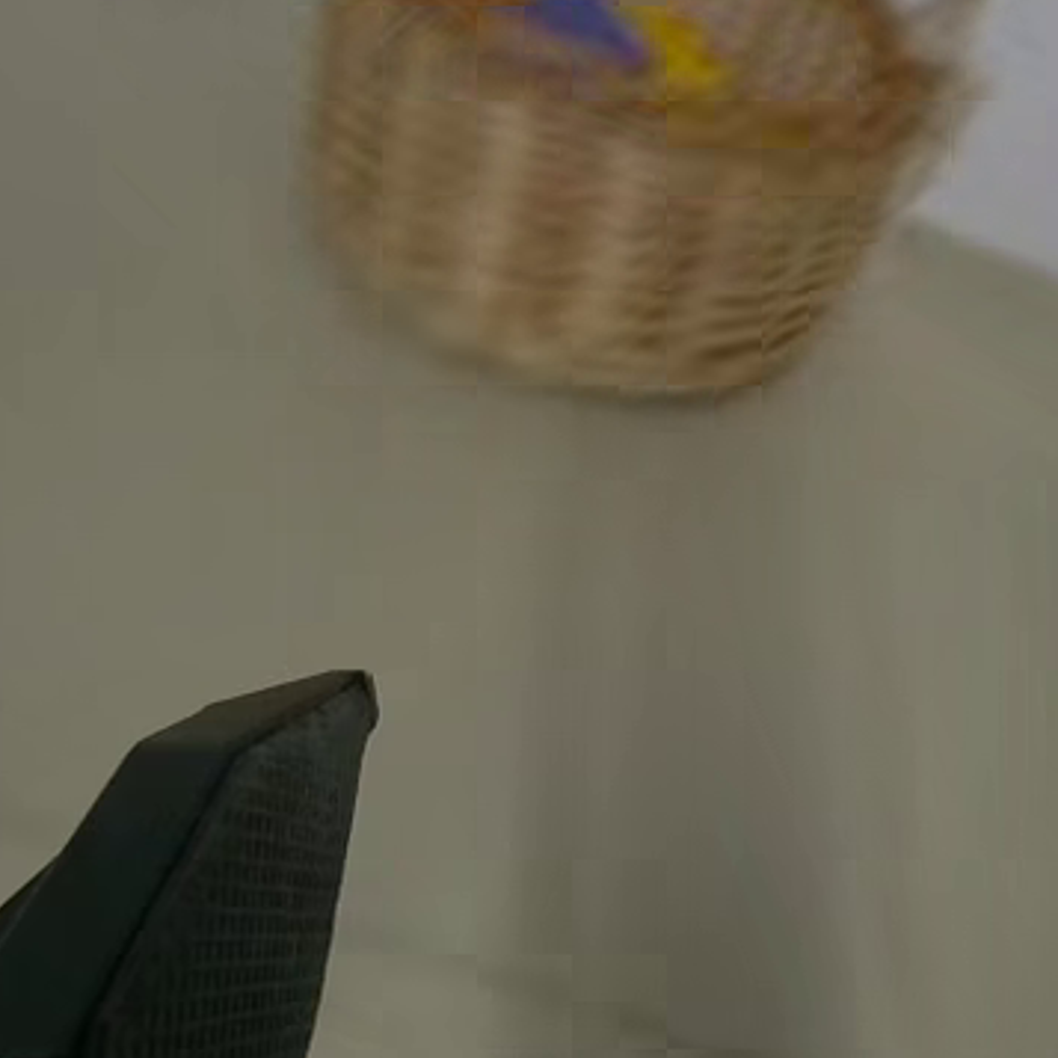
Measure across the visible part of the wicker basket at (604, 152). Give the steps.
True size ~ 19.9 cm
Edge pixels: (318, 152), (937, 152)
Size in pixels = 937 - 318 = 619 px
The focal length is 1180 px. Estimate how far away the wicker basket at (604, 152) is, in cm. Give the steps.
Distance = focal length * true size / size in pixels = 1180 * 19.9 / 619 = 37.9 cm
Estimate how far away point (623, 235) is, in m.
0.352
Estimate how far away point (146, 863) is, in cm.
6.7
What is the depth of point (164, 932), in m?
0.064
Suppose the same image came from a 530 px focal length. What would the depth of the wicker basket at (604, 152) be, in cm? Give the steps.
Distance = focal length * true size / size in pixels = 530 * 19.9 / 619 = 17.0 cm
